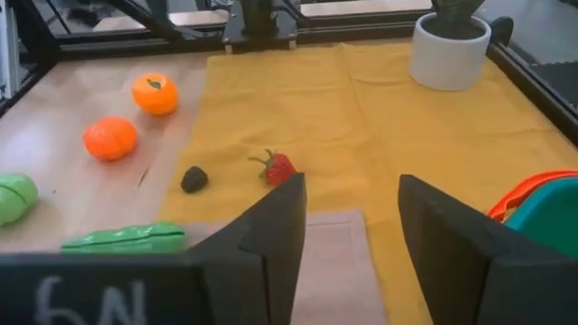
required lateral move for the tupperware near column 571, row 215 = right
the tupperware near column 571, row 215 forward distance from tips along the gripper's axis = 9.5 centimetres
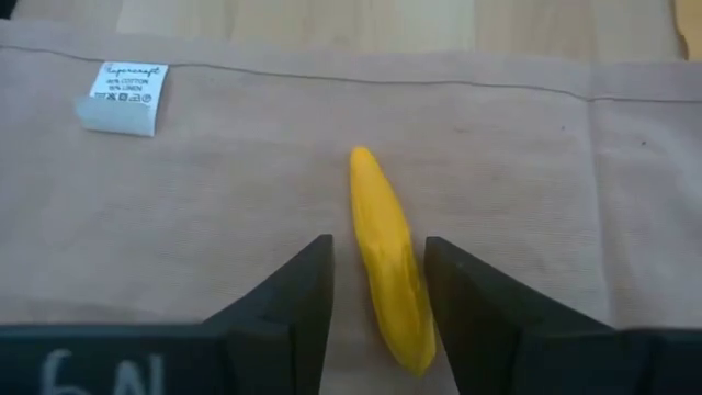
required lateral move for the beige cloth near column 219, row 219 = left
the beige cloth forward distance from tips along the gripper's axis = 0.8 centimetres
